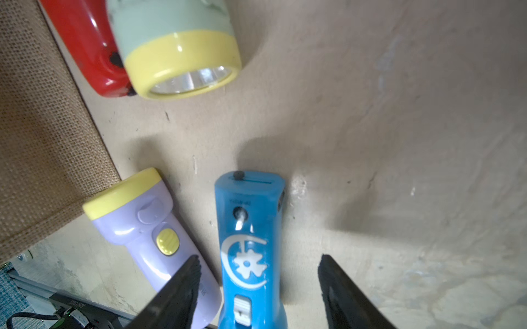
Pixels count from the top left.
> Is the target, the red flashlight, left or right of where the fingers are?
Left
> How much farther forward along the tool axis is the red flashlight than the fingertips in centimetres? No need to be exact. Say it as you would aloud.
Three centimetres
